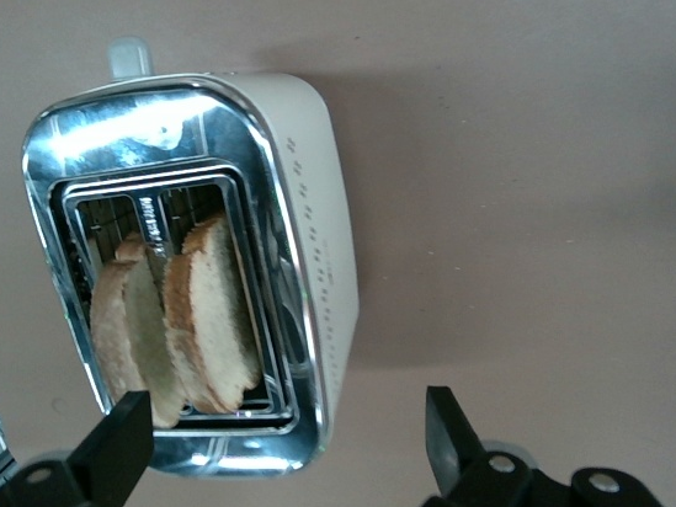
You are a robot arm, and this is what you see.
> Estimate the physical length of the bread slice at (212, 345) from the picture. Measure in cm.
9.3 cm.
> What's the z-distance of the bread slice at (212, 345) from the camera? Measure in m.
0.241 m or so.
